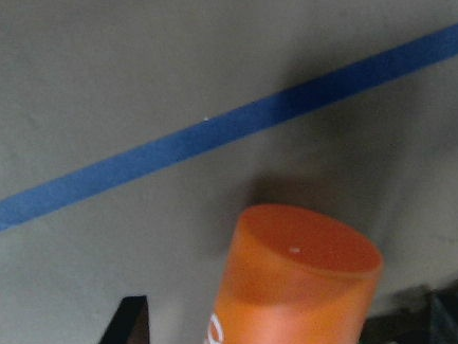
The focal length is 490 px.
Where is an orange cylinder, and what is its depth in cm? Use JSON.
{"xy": [300, 277], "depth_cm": 12.9}
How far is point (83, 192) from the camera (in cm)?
16.2
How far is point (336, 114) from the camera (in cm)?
16.4
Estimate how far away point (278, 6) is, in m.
0.154
